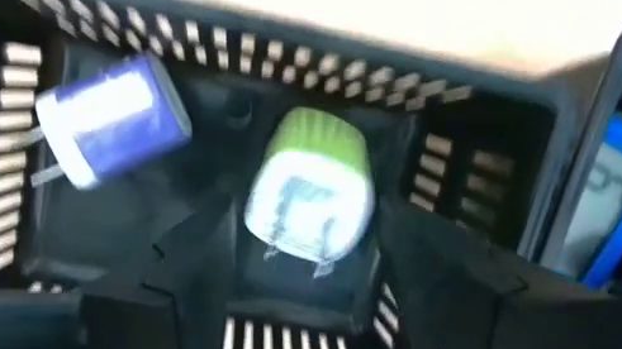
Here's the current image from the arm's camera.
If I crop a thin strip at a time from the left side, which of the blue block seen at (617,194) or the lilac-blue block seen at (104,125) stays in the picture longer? The blue block.
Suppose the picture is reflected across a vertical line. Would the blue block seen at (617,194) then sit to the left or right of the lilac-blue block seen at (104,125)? Left.
